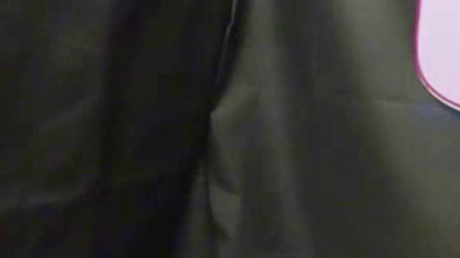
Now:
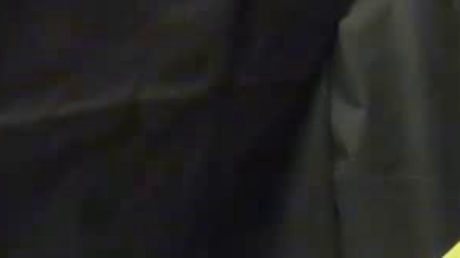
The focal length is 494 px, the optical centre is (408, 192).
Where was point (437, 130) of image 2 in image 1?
[304, 209]
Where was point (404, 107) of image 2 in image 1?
[272, 188]
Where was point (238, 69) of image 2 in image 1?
[112, 168]
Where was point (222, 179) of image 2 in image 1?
out of view
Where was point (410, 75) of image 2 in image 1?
[276, 159]
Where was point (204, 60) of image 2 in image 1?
[80, 163]
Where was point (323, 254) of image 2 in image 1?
out of view
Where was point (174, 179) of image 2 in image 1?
out of view
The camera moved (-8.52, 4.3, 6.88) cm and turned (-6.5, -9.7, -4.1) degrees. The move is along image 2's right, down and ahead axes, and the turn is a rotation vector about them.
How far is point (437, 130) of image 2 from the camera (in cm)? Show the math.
Same point in image 1: (304, 209)
Lens distortion: too large to triangulate
Estimated depth ≈ 82.5 cm
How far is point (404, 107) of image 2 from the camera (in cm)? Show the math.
Same point in image 1: (272, 188)
Lens distortion: too large to triangulate
Estimated depth ≈ 82.9 cm
